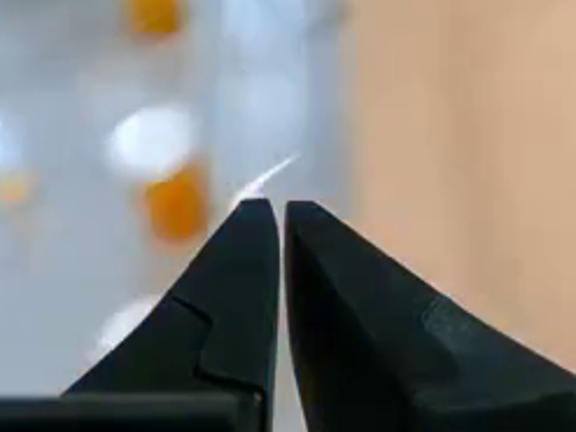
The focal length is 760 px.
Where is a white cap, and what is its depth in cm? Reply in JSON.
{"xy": [150, 143], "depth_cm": 39.7}
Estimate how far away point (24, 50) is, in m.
0.581
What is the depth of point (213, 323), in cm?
6.9
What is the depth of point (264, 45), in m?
0.539
